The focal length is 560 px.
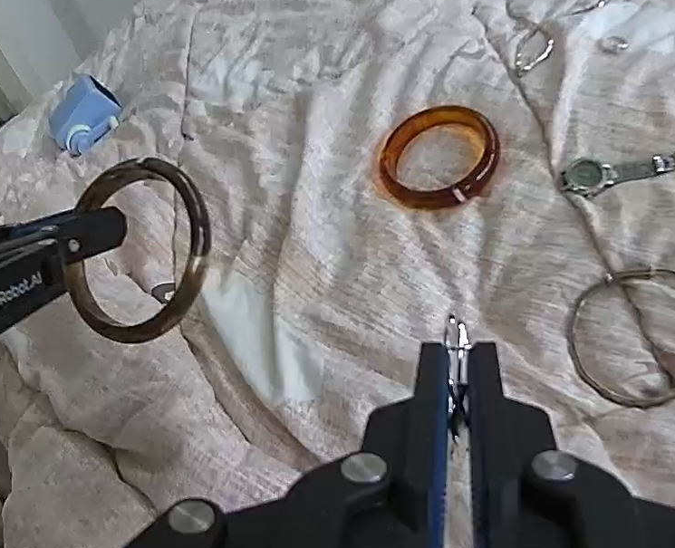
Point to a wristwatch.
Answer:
(616, 171)

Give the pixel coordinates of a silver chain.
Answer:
(548, 11)

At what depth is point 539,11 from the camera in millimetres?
377

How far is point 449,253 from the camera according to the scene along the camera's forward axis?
11.59 inches

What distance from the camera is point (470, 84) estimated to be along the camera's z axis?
346 mm

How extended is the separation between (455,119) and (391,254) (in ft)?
0.342

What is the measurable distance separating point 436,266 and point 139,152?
318 mm

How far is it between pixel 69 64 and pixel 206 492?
5.514 ft

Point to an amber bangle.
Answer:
[439, 160]

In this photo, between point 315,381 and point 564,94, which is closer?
point 315,381

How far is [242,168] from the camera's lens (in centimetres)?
39.5

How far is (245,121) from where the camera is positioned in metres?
0.424

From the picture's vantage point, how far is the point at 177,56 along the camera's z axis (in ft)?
1.780

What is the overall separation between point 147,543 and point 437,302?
228mm

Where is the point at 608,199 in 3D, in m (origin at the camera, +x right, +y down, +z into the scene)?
(0.141, -0.038, 0.265)

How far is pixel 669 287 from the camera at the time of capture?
22.4cm

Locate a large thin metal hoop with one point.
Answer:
[645, 350]

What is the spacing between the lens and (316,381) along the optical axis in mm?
263

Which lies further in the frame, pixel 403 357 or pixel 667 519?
pixel 403 357

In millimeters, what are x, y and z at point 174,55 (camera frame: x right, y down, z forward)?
(-183, -224, 546)

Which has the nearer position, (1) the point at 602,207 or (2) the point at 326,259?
(1) the point at 602,207
